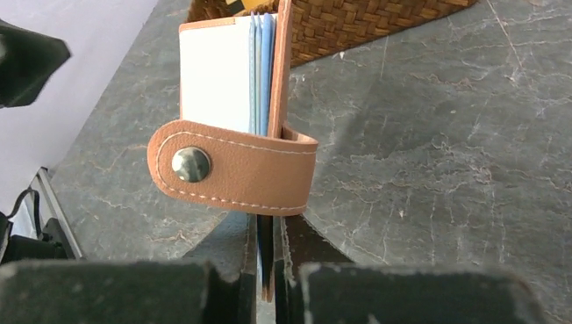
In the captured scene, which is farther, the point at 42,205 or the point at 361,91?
the point at 42,205

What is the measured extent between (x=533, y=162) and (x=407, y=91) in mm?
98

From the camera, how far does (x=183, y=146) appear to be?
9.5 centimetres

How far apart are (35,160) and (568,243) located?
0.829 m

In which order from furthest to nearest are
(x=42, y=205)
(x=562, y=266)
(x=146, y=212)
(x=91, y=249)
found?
(x=42, y=205) → (x=91, y=249) → (x=146, y=212) → (x=562, y=266)

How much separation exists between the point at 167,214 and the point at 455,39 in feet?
1.046

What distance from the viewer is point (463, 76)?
0.257 m

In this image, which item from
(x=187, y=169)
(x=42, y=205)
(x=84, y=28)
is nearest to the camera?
(x=187, y=169)

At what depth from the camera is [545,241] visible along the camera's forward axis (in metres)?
0.196

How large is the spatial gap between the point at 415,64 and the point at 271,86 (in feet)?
0.662

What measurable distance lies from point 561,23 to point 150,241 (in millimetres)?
397

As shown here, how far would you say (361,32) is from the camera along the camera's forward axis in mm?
309

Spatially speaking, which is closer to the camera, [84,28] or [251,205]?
[251,205]

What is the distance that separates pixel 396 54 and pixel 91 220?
17.55 inches

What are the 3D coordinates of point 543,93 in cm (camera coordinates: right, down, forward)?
(14.9, -4.0, 22.2)

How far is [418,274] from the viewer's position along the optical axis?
34 millimetres

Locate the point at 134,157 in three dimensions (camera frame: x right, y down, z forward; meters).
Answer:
(-0.206, -0.006, 0.507)

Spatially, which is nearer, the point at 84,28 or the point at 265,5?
the point at 265,5

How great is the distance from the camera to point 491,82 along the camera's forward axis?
244 mm

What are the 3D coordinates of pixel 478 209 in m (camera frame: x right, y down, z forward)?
(0.110, 0.027, 0.220)

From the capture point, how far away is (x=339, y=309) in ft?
0.106

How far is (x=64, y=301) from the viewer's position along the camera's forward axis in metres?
0.032

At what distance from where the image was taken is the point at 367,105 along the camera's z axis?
297mm
